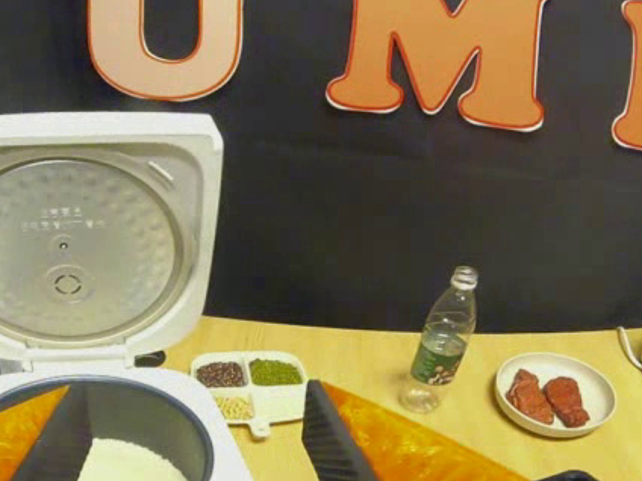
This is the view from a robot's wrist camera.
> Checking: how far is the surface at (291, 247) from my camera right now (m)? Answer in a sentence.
The surface at (291, 247) is at a depth of 0.818 m.
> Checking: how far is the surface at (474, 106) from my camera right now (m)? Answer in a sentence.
The surface at (474, 106) is at a depth of 0.703 m.
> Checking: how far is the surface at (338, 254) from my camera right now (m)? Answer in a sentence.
The surface at (338, 254) is at a depth of 0.814 m.
